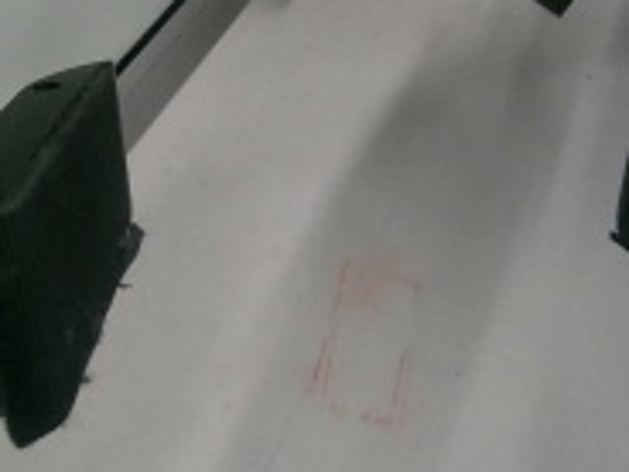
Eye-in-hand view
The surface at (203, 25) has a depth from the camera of 26 cm.
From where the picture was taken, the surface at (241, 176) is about 23 cm away.
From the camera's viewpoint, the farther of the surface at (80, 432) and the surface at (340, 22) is the surface at (340, 22).
